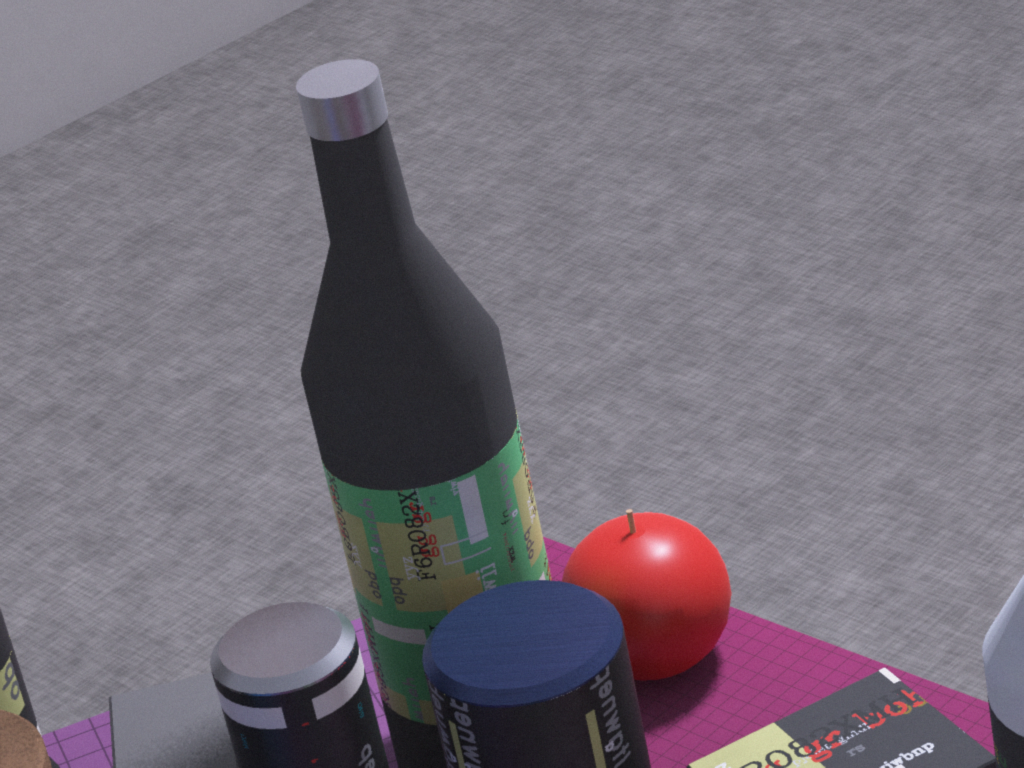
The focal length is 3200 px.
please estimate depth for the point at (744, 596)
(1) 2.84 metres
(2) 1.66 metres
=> 1
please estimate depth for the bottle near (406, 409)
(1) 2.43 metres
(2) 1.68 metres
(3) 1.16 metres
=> 3
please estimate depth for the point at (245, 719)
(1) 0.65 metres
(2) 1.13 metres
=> 2
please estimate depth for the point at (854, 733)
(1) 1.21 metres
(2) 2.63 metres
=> 1
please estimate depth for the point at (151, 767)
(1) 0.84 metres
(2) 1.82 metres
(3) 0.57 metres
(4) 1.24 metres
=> 4
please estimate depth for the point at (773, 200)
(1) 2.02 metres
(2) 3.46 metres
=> 2
